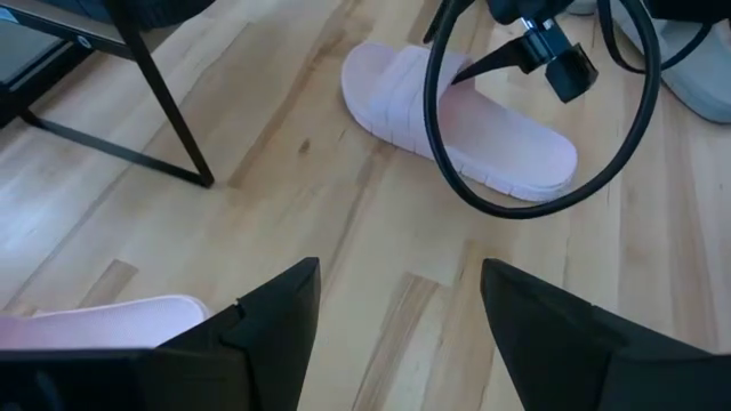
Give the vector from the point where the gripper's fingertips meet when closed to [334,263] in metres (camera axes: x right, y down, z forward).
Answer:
(-0.039, 0.026, 0.194)

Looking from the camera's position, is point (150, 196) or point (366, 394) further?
point (150, 196)

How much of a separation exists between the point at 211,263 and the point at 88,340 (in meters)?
0.091

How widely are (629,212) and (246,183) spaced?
1.194 ft

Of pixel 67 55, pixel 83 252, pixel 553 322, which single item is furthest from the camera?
pixel 67 55

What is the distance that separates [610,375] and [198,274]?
0.952 feet

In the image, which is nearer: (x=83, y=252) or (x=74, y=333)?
(x=74, y=333)

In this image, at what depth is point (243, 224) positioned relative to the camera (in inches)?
12.37

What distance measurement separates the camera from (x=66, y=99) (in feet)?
1.205

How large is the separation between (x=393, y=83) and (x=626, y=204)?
0.255 metres

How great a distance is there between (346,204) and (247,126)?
13.4cm

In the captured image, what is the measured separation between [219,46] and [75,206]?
23.1 centimetres

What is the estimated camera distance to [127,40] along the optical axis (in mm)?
202

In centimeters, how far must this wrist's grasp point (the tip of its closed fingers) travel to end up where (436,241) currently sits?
21.8

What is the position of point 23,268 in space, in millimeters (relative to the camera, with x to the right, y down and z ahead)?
(-265, 47, 281)

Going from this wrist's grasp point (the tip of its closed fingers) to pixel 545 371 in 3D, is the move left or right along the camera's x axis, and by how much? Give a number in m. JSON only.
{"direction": "right", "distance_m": 0.026}

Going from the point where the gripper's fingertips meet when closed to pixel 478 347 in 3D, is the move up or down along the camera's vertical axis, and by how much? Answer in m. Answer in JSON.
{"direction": "down", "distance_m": 0.087}

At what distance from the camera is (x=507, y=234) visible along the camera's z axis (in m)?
0.331

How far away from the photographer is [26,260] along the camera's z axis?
28.4 centimetres

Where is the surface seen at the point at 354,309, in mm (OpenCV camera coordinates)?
(-11, 79, 286)

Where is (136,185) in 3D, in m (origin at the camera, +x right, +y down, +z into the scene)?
(-0.206, -0.020, 0.325)

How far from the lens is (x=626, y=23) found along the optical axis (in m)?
0.461

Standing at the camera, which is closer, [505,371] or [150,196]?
[505,371]

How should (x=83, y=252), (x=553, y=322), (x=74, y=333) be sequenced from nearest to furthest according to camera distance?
(x=553, y=322), (x=74, y=333), (x=83, y=252)

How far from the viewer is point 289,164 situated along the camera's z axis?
0.349 m

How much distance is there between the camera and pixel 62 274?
0.281m

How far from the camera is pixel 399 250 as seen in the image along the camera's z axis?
0.314 m
